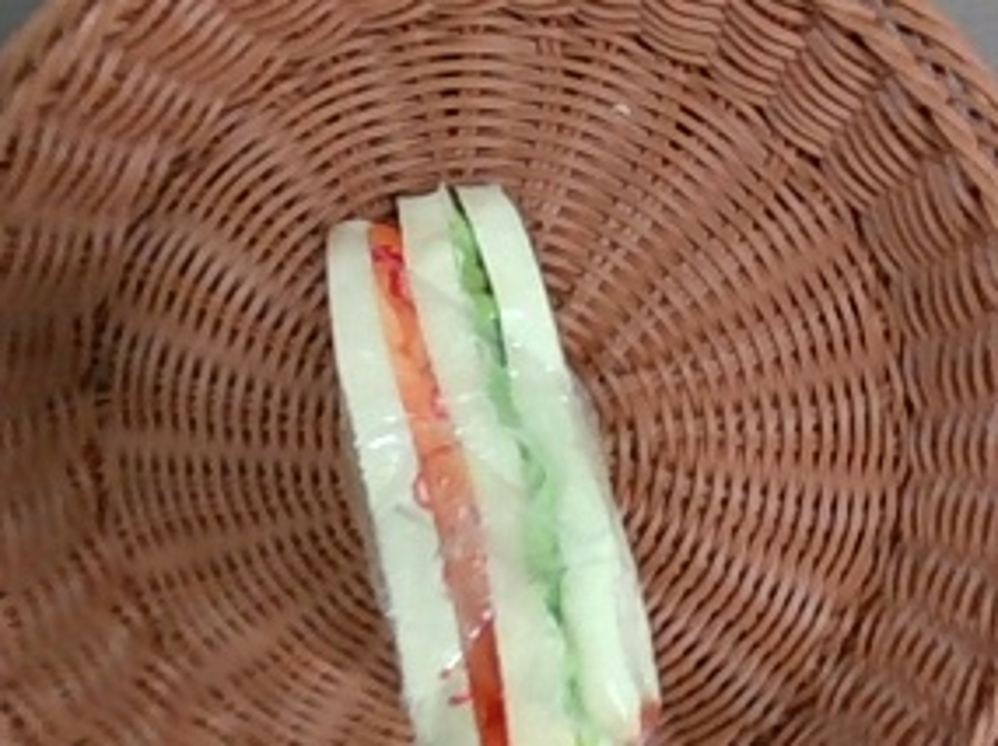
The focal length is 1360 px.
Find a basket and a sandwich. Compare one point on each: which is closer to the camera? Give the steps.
Basket: at (803, 225), depth ≈ 34.6 cm
Sandwich: at (499, 548), depth ≈ 27.5 cm
Compare the depths: 27.5 < 34.6
Closer: sandwich
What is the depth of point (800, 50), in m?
0.317
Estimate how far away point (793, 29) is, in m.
0.314
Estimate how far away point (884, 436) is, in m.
0.356
